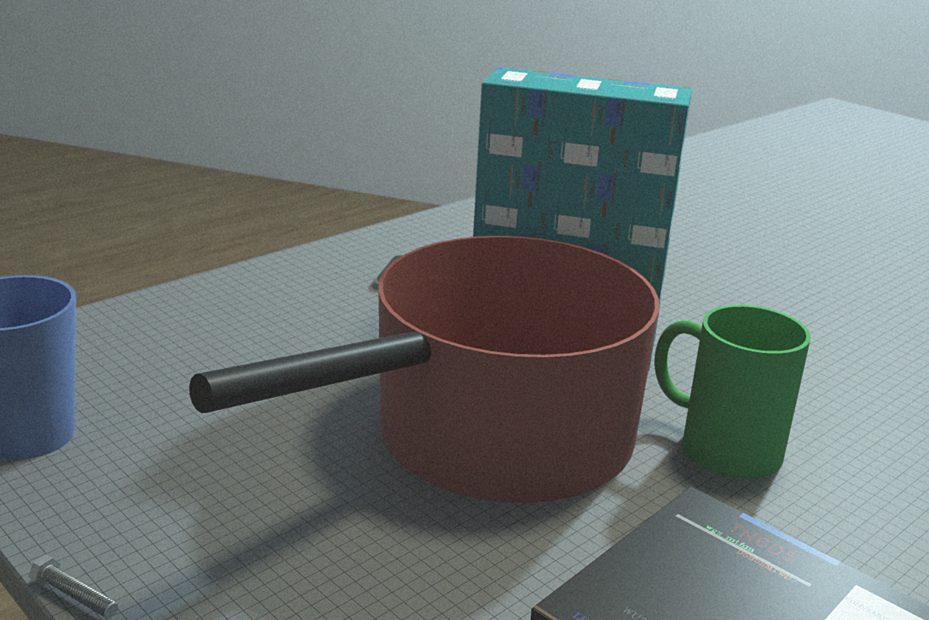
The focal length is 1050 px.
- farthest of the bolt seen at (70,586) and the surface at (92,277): The surface at (92,277).
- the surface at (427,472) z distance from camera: 725 mm.
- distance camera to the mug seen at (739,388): 721 mm.
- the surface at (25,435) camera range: 718 mm.
